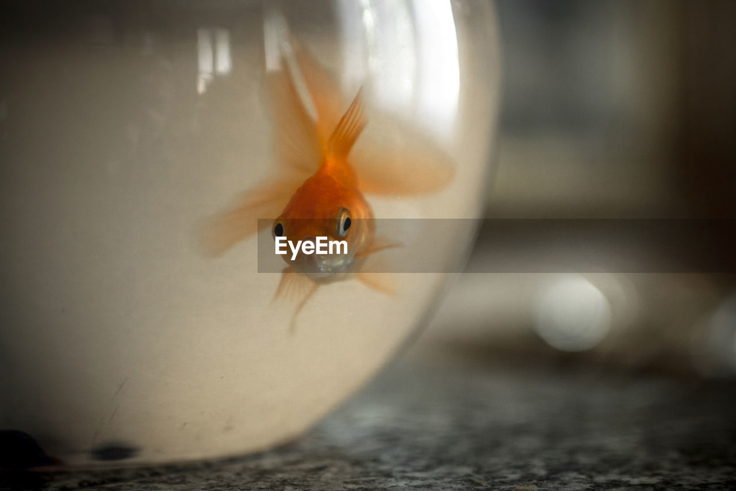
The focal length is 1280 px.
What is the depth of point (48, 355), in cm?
26.6
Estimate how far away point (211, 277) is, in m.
0.26
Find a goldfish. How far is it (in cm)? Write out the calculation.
Pixel: (325, 182)
Edge pixels: (294, 326), (333, 80)
Span in pixels = √((333 - 294)² + (326 - 80)²) = 249 px
Actual span ≈ 5.2 cm
Depth = focal length × actual span / span in pixels = 1280 × 5.2 / 249 = 26.7 cm
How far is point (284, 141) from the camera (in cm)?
26.1
